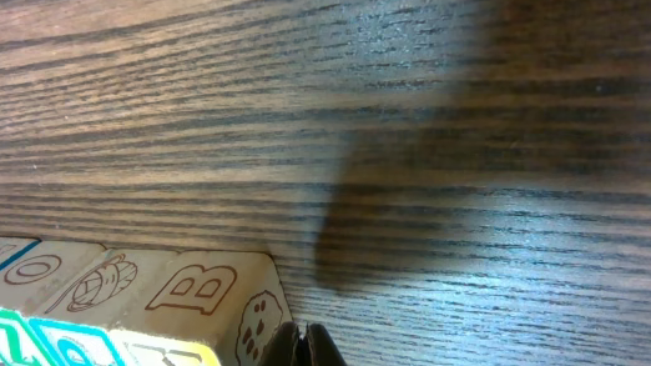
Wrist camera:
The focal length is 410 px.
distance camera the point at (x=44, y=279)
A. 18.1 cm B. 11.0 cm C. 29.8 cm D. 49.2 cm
B
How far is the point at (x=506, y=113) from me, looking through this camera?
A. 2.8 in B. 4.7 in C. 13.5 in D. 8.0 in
A
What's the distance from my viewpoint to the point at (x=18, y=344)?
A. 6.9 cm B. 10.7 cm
B
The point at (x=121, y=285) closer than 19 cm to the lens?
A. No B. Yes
B
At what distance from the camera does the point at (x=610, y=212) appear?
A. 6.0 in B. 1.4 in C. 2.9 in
C
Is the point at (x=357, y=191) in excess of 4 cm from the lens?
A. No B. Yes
B
